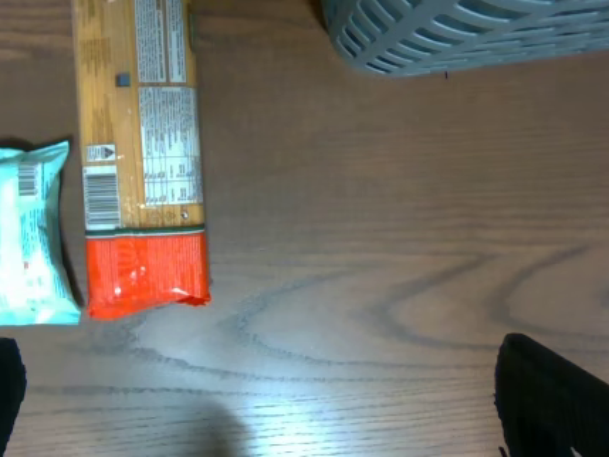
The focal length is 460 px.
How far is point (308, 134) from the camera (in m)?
0.35
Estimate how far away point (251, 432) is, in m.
0.35
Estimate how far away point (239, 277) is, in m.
0.35
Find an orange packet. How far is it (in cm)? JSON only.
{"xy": [138, 131], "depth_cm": 31.0}
